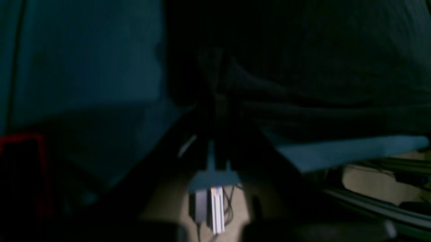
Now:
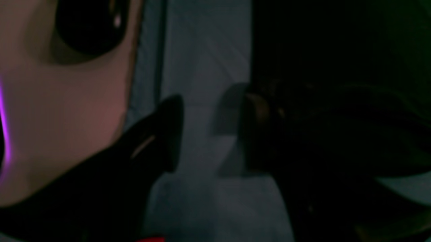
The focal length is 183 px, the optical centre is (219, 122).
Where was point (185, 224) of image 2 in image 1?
[83, 114]
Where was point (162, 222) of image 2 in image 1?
[46, 111]
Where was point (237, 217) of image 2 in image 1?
[156, 106]
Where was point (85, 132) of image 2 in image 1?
out of view
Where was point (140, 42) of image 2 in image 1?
out of view
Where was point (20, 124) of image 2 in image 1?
out of view
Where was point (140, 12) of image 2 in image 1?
out of view
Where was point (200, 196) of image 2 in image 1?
[103, 79]
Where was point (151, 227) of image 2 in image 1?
[27, 118]
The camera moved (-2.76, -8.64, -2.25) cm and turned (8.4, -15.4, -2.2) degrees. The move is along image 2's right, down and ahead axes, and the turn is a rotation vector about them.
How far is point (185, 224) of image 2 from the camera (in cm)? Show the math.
Match in image 1: (83, 114)
Lens distortion: small
Corrected for the turn = (83, 114) rotated by (-8.4, 15.4, 2.2) degrees = (148, 137)
Parallax in y = 137 - 224 = -87 px
Pixels from centre = 137 - 122 = 15 px
Depth = (focal length * move down - pixels from centre * move ahead) / parallax = (183 * (-8.64) - 15 * (-2.25)) / (-87) = (-1581.12 - (-33.75)) / (-87) = -1547.37 / (-87) = 17.8 cm
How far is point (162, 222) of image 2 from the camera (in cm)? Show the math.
Match in image 1: (46, 111)
Lens distortion: small
Corrected for the turn = (46, 111) rotated by (-8.4, 15.4, 2.2) degrees = (122, 133)
Parallax in y = 133 - 222 = -89 px
Pixels from centre = 133 - 122 = 11 px
Depth = (focal length * move down - pixels from centre * move ahead) / parallax = (183 * (-8.64) - 11 * (-2.25)) / (-89) = (-1581.12 - (-24.75)) / (-89) = -1556.37 / (-89) = 17.5 cm
